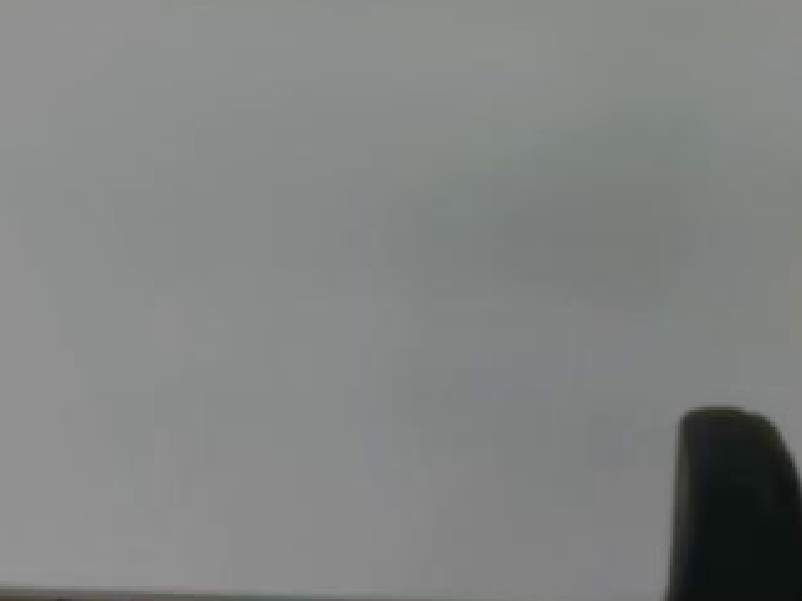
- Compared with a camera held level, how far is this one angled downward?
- approx. 69°
